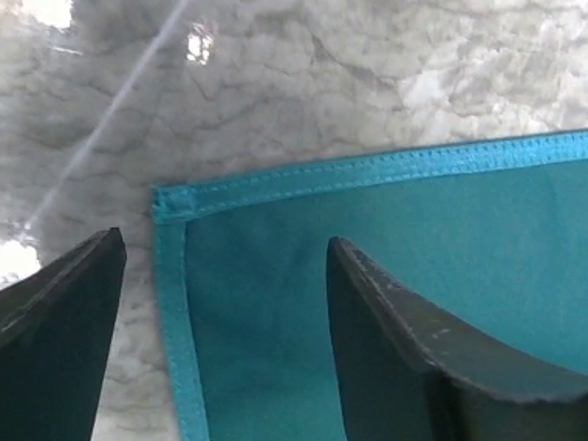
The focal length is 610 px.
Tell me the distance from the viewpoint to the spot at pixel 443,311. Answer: 3.9 inches
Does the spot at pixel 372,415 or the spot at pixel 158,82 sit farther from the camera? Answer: the spot at pixel 158,82
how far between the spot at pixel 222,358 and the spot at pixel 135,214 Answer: 2.1 inches
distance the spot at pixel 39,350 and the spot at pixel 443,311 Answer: 2.5 inches
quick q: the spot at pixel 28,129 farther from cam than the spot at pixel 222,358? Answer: no
